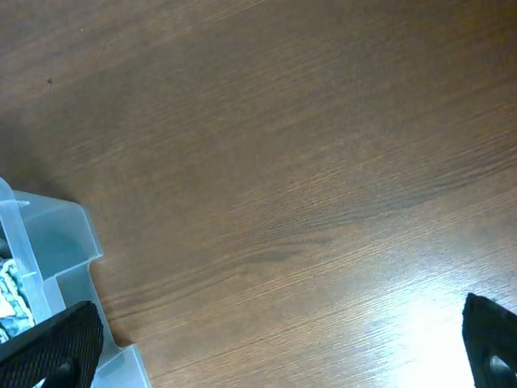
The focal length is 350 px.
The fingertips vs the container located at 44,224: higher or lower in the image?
Lower
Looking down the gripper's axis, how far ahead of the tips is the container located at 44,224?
182 mm
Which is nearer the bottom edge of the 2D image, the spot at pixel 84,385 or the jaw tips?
The spot at pixel 84,385
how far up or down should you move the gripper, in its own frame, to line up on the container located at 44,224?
Down 75 mm
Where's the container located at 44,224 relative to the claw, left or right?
Left
